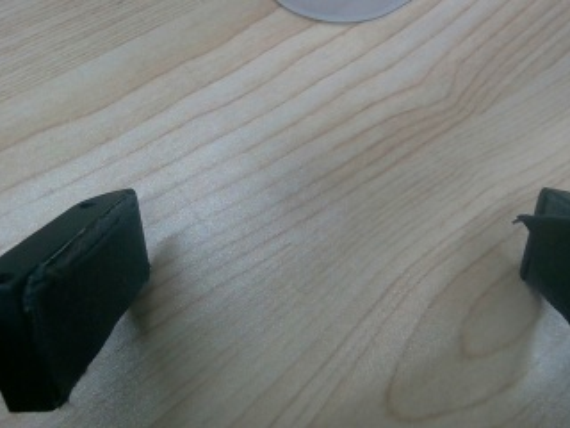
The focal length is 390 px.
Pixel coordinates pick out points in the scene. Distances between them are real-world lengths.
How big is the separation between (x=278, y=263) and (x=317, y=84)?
0.057 metres

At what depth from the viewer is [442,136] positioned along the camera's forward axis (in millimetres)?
109

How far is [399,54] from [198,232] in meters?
0.083

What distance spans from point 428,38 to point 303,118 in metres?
0.052

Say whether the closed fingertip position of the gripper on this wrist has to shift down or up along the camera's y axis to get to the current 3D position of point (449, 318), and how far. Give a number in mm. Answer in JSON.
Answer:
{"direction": "down", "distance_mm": 23}

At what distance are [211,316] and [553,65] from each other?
128mm

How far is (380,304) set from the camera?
93 mm

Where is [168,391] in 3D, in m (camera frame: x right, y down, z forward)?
(-0.026, 0.040, 0.088)

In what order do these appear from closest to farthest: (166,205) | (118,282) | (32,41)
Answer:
(118,282) < (166,205) < (32,41)

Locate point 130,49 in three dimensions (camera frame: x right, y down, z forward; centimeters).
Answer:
(-4.9, -5.3, 12.6)

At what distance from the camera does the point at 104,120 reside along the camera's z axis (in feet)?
0.382

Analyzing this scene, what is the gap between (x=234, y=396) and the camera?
8.7 centimetres

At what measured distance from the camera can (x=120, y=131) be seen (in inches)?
4.52

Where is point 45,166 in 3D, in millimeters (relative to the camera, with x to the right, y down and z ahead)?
(-67, -13, 111)

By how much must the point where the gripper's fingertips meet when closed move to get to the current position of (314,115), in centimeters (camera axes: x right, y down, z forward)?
(-0.7, -3.1, 0.3)

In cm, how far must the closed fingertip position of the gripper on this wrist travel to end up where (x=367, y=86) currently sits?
4.3

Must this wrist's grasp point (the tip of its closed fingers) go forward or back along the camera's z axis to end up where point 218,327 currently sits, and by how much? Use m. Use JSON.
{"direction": "back", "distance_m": 0.018}

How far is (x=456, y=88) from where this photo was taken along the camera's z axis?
0.115 m

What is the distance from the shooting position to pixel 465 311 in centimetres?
9.1

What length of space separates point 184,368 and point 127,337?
0.016 m

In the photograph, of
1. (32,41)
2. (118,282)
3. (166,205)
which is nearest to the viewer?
(118,282)

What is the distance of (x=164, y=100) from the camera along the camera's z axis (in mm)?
118

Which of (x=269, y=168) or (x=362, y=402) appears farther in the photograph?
(x=269, y=168)

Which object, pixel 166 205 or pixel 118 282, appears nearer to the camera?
pixel 118 282

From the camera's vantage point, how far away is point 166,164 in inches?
4.33

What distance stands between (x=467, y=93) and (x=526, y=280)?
5.8cm
